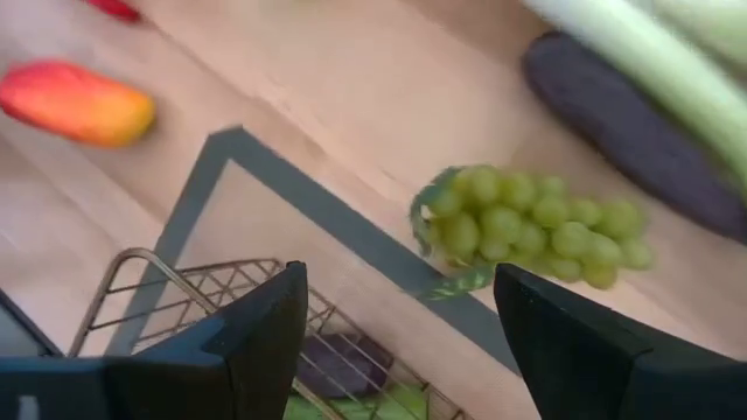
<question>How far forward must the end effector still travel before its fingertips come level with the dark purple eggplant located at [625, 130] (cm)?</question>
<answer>10.1 cm</answer>
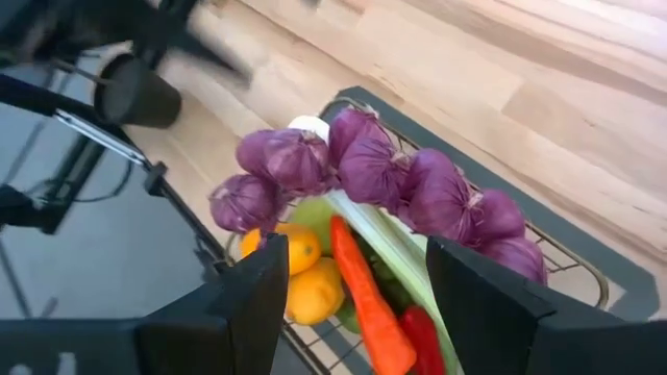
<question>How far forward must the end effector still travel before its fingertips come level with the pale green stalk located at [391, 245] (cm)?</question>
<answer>14.9 cm</answer>
